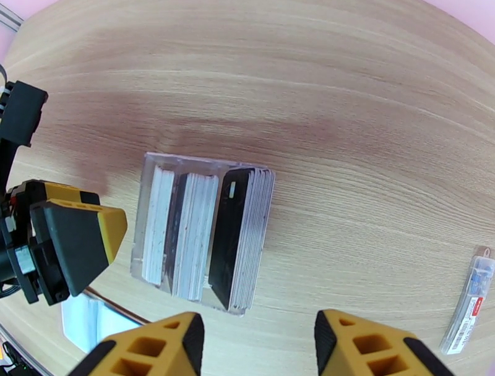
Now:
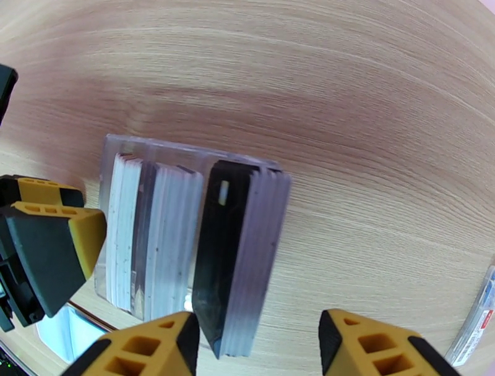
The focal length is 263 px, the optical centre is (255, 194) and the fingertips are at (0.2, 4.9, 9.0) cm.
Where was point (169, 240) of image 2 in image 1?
[194, 222]
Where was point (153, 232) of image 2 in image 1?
[183, 218]
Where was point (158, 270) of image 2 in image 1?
[185, 245]
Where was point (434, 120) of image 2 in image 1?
[402, 132]
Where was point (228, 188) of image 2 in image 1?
[235, 186]
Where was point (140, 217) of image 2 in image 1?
[172, 209]
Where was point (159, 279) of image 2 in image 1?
[186, 252]
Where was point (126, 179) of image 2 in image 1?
[163, 182]
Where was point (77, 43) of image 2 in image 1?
[109, 80]
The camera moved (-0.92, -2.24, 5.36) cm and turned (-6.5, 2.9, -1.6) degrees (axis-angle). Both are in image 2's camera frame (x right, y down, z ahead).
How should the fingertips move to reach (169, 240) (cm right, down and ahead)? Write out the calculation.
Same point in image 1: (194, 222)
Lens distortion: small
Without the rotation = (194, 222) rotated by (6.5, -2.9, 1.6) degrees = (180, 190)
Shift in y = 190 - 240 = -50 px
Pixels from centre = 190 - 194 = -4 px
Depth = (focal length · move down - pixels from centre · move ahead) / shift = (263 · (-2.24) - (-4) · 5.36) / (-50) = (-589.12 - (-21.44)) / (-50) = -567.68 / (-50) = 11.4 cm
Right of the camera ≈ -4.0 cm
Down from the camera ≈ 2.1 cm
Offset = (right, down, depth) - fingertips = (-4.0, 2.1, 11.4) - (0.2, 4.9, 9.0) = (-4.2, -2.8, 2.4) cm
Between the fingers? no
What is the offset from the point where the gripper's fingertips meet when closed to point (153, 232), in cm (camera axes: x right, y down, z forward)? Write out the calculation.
Same point in image 1: (183, 218)
Lens distortion: small
Without the rotation = (183, 218) rotated by (6.5, -2.9, 1.6) degrees = (169, 186)
Shift in y = 186 - 232 = -46 px
Pixels from centre = 186 - 194 = -8 px
Depth = (focal length · move down - pixels from centre · move ahead) / shift = (263 · (-2.24) - (-8) · 5.36) / (-46) = (-589.12 - (-42.88)) / (-46) = -546.24 / (-46) = 11.9 cm
Right of the camera ≈ -5.0 cm
Down from the camera ≈ 1.9 cm
Offset = (right, down, depth) - fingertips = (-5.0, 1.9, 11.9) - (0.2, 4.9, 9.0) = (-5.2, -3.0, 2.9) cm
Between the fingers? no
